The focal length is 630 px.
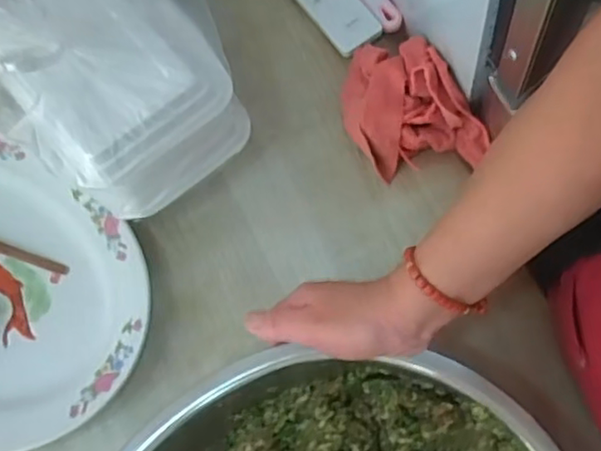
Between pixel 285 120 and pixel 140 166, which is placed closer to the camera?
pixel 140 166

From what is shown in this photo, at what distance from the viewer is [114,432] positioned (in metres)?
0.547

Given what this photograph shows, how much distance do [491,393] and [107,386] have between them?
0.302 meters

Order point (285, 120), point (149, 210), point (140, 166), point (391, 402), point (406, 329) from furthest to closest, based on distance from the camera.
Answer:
point (285, 120) > point (149, 210) > point (140, 166) > point (391, 402) > point (406, 329)

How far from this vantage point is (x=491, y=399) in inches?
16.51

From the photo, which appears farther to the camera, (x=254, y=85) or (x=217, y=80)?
(x=254, y=85)

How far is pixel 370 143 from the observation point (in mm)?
588

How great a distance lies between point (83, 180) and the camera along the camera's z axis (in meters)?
0.501

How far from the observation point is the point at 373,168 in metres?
0.591

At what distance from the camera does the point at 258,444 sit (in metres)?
0.485

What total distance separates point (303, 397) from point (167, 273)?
0.180 meters

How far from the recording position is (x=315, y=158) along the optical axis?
0.601 meters

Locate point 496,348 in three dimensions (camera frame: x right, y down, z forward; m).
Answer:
(0.175, 0.109, 0.543)

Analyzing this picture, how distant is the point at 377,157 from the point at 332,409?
247mm

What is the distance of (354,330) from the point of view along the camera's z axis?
402 millimetres

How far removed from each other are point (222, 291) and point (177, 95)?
18.7 cm

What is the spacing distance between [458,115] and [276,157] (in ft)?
0.571

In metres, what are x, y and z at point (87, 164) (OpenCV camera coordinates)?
(-0.149, -0.044, 0.488)

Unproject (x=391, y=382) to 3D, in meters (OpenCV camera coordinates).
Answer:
(0.067, 0.113, 0.453)

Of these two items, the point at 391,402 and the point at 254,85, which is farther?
the point at 254,85

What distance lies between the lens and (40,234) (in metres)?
0.601

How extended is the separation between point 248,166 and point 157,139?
124mm

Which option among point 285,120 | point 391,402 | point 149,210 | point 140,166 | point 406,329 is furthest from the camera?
point 285,120
